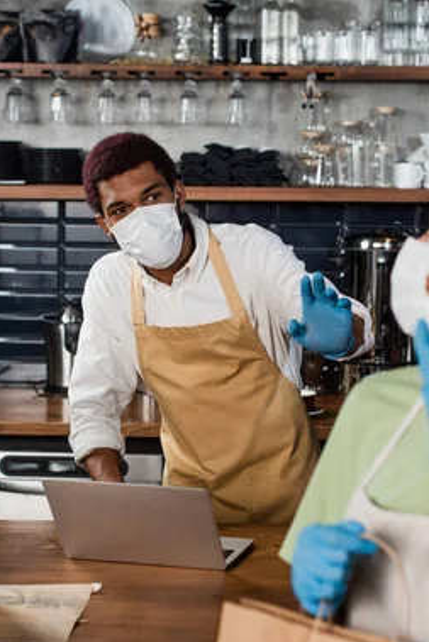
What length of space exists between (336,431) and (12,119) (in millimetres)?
4090

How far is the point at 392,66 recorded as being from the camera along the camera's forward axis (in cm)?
536

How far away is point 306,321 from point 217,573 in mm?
630

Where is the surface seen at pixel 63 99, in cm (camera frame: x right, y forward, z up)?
(-61, 541, 90)

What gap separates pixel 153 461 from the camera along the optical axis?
4.61m

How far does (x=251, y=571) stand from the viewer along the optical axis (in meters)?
2.52

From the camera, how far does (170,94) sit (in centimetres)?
571

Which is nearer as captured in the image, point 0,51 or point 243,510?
point 243,510

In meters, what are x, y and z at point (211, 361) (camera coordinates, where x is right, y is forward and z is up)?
(-0.01, 3.30, -0.10)

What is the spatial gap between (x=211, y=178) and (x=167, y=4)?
2.79 ft

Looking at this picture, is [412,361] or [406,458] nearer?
[406,458]

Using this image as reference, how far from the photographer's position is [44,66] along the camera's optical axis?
5.40 meters

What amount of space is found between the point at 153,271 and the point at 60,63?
7.80 feet

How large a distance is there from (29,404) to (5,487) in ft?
1.68

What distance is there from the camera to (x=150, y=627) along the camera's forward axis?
2.18 m

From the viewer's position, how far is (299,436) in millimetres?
3311

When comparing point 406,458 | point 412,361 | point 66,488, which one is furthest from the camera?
point 412,361

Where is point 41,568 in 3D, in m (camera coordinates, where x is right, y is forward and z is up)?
(-0.33, 2.55, -0.48)

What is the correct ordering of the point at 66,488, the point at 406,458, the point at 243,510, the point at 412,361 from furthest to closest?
1. the point at 412,361
2. the point at 243,510
3. the point at 66,488
4. the point at 406,458

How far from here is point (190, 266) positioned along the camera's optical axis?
3.28 metres

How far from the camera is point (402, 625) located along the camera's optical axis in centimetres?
152

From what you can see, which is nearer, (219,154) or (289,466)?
(289,466)

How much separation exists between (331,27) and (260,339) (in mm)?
2702
